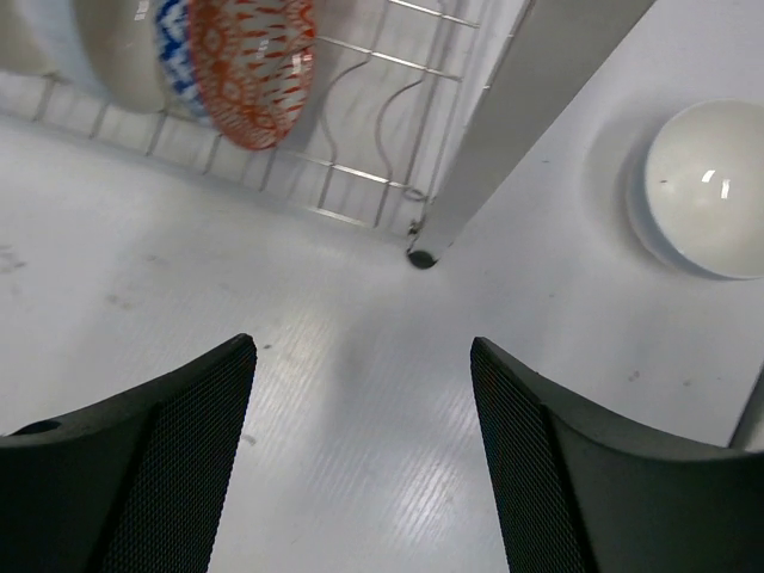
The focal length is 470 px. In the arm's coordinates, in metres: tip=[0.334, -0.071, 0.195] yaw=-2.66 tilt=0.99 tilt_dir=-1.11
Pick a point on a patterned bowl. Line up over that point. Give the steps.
Patterned bowl: pixel (251, 44)
Going straight down, the gripper lands at: (366, 343)
Offset right in the image ≈ -0.075 m
Offset up in the image ≈ 0.186 m
Image right, in the arm's axes = (cos(yaw), sin(yaw)) = (cos(-2.66), sin(-2.66)) = (-0.886, -0.463)
Image up, in the arm's axes = (-sin(yaw), cos(yaw)) = (0.463, -0.886)
Move = offset right × image right + offset up × image up = -0.075 × (-0.886, -0.463) + 0.186 × (0.463, -0.886) = (0.153, -0.130) m
New position = tip + move = (0.334, -0.071) + (0.153, -0.130) = (0.487, -0.201) m
Length of the move = √(0.153² + (-0.130)²) = 0.201 m
Lined up already (within 0.02 m)? 0.201 ≥ 0.02, so no
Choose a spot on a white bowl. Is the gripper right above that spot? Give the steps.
White bowl: pixel (704, 167)
Going straight down, the gripper lands at: (366, 343)
Offset right in the image ≈ 0.257 m
Offset up in the image ≈ 0.137 m
Image right, in the arm's axes = (cos(yaw), sin(yaw)) = (cos(-2.66), sin(-2.66)) = (-0.886, -0.463)
Image up, in the arm's axes = (-sin(yaw), cos(yaw)) = (0.463, -0.886)
Move = offset right × image right + offset up × image up = 0.257 × (-0.886, -0.463) + 0.137 × (0.463, -0.886) = (-0.164, -0.240) m
New position = tip + move = (0.334, -0.071) + (-0.164, -0.240) = (0.170, -0.311) m
Length of the move = √((-0.164)² + (-0.240)²) = 0.291 m
Lined up (within 0.02 m)? 0.291 ≥ 0.02, so no
